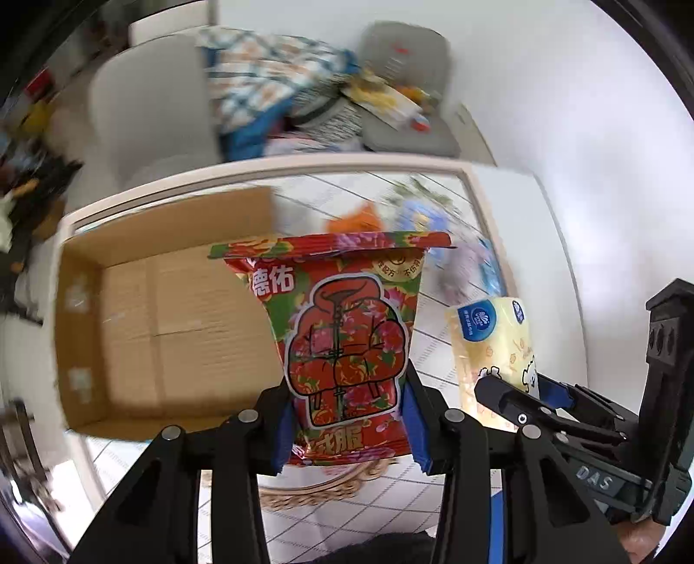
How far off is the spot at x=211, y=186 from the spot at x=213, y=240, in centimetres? 9.6
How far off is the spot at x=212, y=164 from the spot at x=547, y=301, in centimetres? 98.9
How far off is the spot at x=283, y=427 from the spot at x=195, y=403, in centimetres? 28.0
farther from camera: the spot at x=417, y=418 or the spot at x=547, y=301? spot at x=547, y=301
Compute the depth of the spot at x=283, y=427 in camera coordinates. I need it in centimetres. 7.5
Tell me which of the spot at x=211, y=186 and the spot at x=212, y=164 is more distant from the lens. spot at x=212, y=164
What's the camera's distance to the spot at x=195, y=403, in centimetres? 27.5
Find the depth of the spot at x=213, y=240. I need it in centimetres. 34.1
